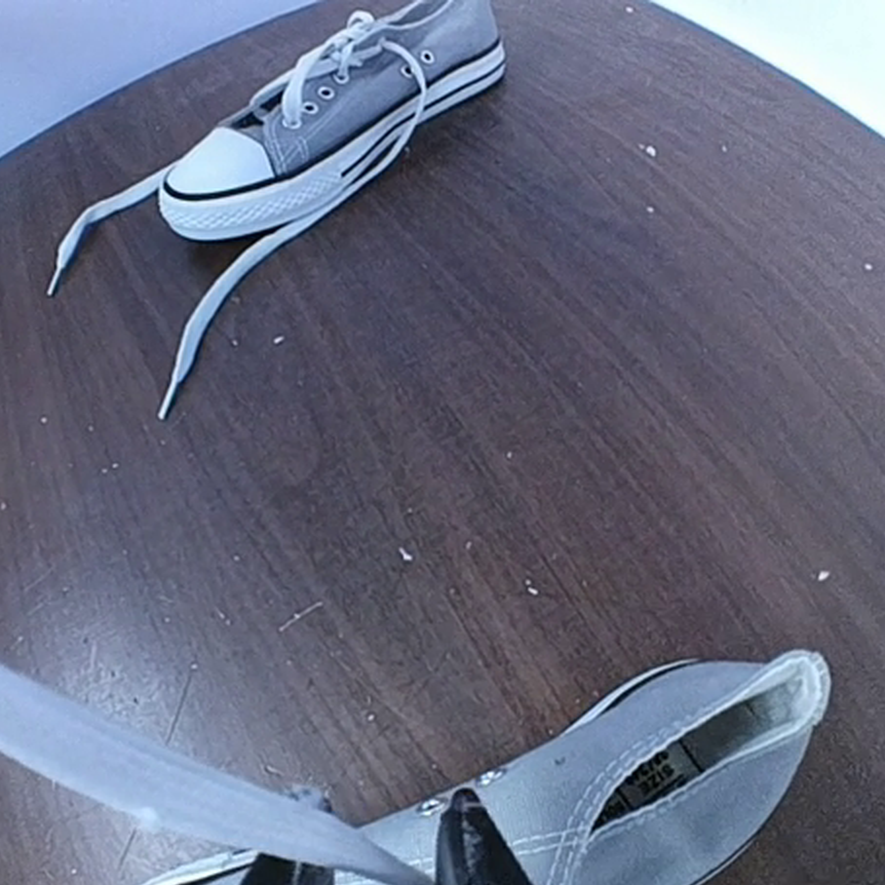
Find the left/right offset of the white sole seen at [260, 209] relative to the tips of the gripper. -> 2.3 inches to the left.
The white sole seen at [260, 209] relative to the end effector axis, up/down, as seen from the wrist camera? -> 3.1 inches up.
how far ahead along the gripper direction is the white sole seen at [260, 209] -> 11.0 inches.
